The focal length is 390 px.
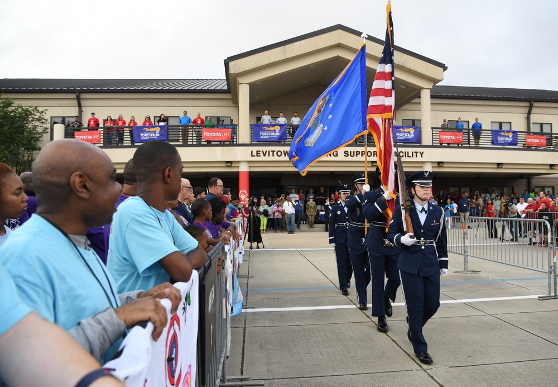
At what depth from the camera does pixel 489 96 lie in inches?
1048

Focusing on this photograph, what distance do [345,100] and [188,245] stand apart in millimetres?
5979

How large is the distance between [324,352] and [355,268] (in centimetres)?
220

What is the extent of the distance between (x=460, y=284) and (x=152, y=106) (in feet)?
69.8

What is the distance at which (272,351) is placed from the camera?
459 cm

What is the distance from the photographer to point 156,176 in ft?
7.80

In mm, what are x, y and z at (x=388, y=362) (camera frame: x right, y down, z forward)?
(1173, 1811, 4215)

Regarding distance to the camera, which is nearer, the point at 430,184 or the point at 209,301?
the point at 209,301

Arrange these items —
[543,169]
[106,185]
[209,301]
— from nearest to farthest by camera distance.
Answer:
1. [106,185]
2. [209,301]
3. [543,169]

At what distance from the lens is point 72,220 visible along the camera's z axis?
1.39 m

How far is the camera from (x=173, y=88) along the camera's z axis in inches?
957

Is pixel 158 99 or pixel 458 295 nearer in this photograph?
pixel 458 295

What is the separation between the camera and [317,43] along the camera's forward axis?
65.3ft

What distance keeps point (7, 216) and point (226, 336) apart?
2.29 meters

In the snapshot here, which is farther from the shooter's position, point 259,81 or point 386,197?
point 259,81

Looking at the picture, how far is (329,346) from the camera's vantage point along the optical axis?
468 centimetres

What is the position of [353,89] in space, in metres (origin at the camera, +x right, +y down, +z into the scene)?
(1.45, -2.03, 7.64)

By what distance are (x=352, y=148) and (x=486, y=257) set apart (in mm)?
12346

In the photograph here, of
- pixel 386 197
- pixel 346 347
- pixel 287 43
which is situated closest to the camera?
pixel 346 347

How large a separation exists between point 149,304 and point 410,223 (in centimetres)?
376

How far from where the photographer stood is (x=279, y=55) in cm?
1989

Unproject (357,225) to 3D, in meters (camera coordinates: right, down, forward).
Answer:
(1.34, 0.54, 6.68)

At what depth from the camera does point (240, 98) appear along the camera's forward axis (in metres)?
20.1
